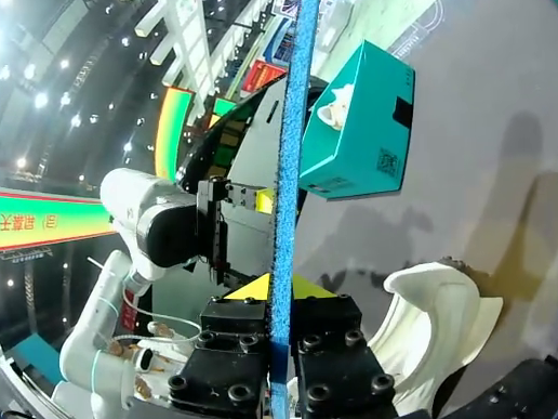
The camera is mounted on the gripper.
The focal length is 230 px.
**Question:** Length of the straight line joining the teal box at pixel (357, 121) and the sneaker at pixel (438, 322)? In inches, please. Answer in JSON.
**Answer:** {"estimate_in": 12.7}

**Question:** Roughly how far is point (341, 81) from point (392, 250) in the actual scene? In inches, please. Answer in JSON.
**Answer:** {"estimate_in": 17.8}

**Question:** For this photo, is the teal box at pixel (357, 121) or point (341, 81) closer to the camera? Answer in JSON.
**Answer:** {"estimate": "teal box at pixel (357, 121)"}

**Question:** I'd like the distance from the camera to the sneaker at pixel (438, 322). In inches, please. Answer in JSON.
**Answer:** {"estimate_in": 4.9}

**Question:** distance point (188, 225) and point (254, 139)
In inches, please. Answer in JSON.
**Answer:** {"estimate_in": 98.7}

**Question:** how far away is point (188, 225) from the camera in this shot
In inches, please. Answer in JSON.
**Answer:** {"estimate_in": 9.6}

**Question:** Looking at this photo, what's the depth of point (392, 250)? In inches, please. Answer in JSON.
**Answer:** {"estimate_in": 13.5}

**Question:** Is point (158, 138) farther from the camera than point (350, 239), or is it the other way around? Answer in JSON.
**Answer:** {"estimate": "point (158, 138)"}

